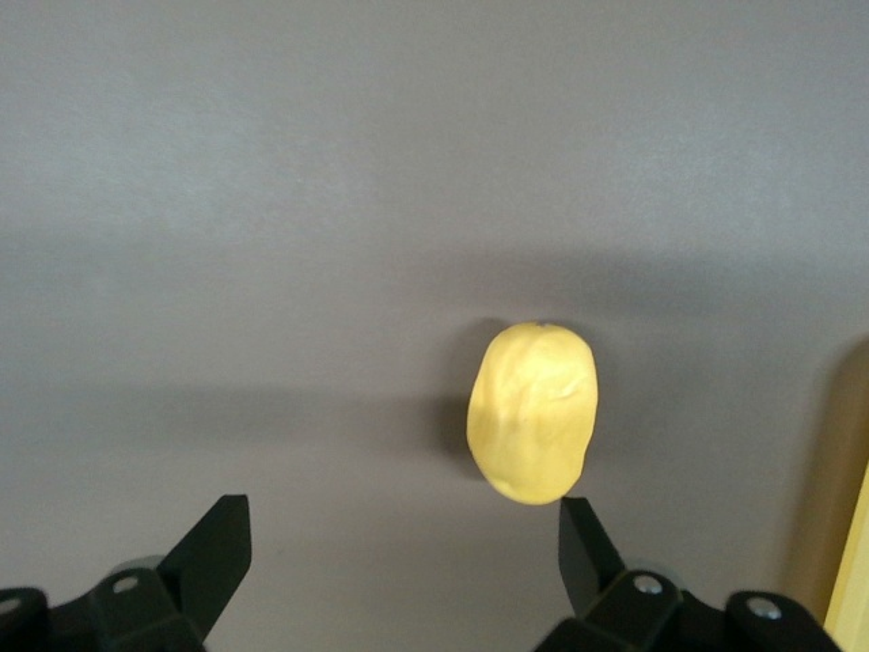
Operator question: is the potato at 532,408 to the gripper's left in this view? no
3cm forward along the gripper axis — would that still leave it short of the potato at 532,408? yes
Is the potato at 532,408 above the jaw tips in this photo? yes
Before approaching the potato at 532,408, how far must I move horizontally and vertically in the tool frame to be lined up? right 4.9cm / up 2.6cm
